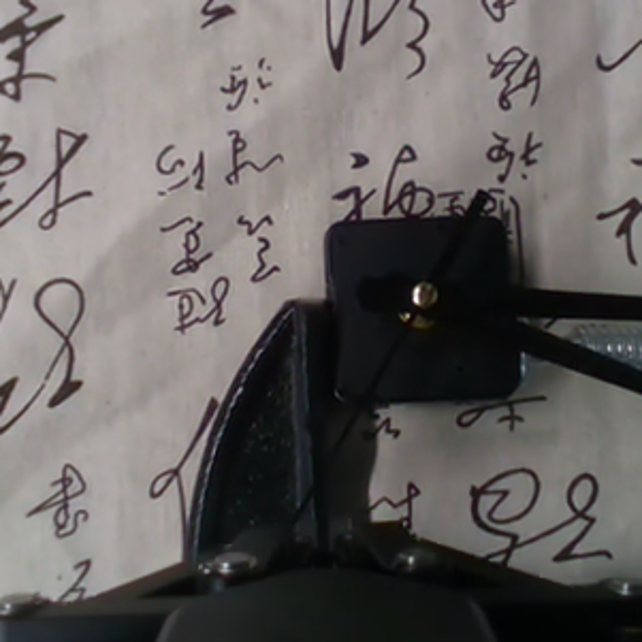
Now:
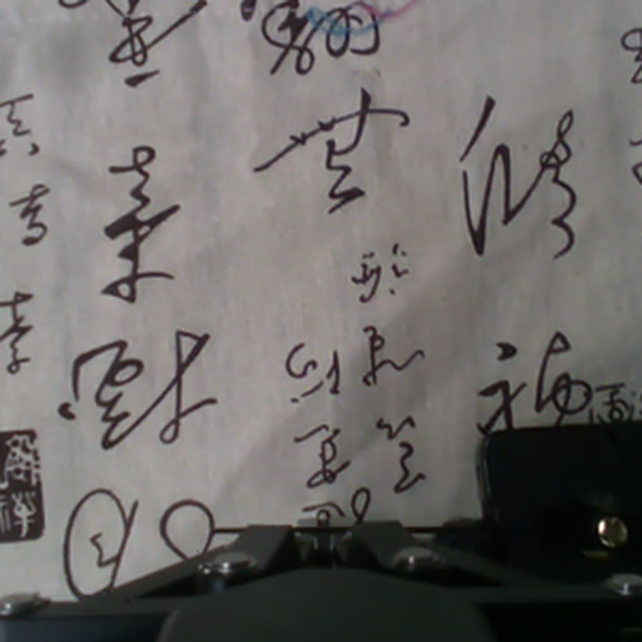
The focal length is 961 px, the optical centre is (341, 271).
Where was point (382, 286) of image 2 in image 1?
[248, 96]
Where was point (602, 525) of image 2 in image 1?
[417, 290]
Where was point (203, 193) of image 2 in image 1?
[86, 5]
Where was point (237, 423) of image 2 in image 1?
[109, 213]
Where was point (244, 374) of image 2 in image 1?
[118, 170]
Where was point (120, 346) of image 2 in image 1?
[5, 140]
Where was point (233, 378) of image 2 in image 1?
[108, 174]
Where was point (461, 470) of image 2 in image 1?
[313, 264]
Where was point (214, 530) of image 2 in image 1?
[84, 306]
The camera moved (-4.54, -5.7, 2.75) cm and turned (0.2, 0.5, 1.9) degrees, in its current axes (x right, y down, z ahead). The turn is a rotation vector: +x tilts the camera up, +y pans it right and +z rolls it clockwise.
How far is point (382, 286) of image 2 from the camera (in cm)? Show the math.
In image 1: (248, 96)
Lens distortion: small
With the camera's turn undone = (248, 96) rotated by (-0.2, -0.5, -1.9) degrees = (234, 103)
Parallax in y = 103 - 286 = -183 px
Pixels from centre = 103 - 271 = -168 px
Depth = (focal length * move down - pixels from centre * move ahead) / parallax = (961 * (-5.7) - (-168) * 2.75) / (-183) = (-5477.7 - (-462)) / (-183) = -5015.7 / (-183) = 27.4 cm
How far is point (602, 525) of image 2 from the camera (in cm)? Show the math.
In image 1: (417, 290)
Lens distortion: small
With the camera's turn undone = (417, 290) rotated by (-0.2, -0.5, -1.9) degrees = (409, 291)
Parallax in y = 291 - 525 = -234 px
Pixels from centre = 291 - 271 = 20 px
Depth = (focal length * move down - pixels from centre * move ahead) / parallax = (961 * (-5.7) - 20 * 2.75) / (-234) = (-5477.7 - 55) / (-234) = -5532.7 / (-234) = 23.6 cm
